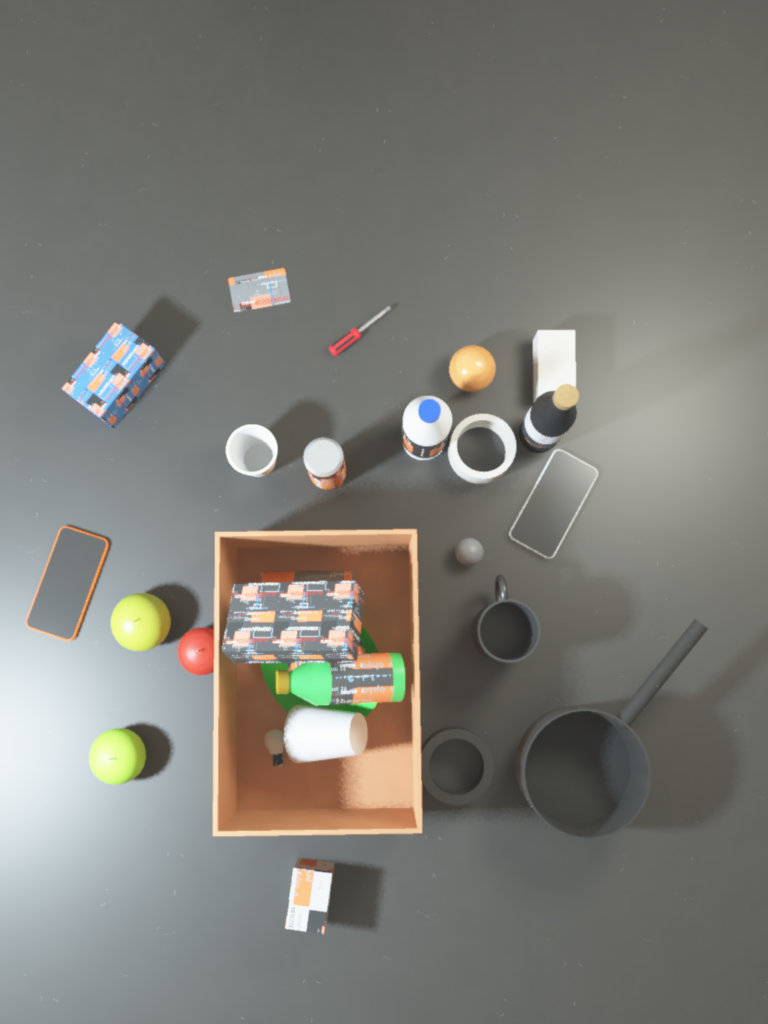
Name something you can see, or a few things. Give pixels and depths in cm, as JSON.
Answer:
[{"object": "cup", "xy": [323, 733], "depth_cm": 136.6}, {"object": "mug", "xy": [505, 628], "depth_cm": 148.1}]

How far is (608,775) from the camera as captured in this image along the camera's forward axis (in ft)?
4.773

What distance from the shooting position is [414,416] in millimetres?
1368

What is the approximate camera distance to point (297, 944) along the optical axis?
56.24 inches

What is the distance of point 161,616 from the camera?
1.427 metres

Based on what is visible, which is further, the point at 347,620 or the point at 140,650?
the point at 140,650

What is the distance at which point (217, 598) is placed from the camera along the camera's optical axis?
4.332 feet

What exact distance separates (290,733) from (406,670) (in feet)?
0.642

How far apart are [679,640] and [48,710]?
0.883 m

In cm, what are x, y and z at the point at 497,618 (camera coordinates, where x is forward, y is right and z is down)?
(148.3, 16.3, 15.3)

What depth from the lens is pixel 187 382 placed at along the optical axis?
1.531 meters

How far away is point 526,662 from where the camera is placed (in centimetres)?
147.9

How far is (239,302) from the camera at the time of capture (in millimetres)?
1546

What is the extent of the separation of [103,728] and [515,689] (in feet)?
1.932

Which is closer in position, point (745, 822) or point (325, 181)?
point (745, 822)

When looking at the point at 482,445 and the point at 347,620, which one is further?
the point at 482,445

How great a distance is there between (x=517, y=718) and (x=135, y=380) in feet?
2.386

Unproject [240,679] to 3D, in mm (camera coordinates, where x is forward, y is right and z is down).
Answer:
(1472, -205, 239)
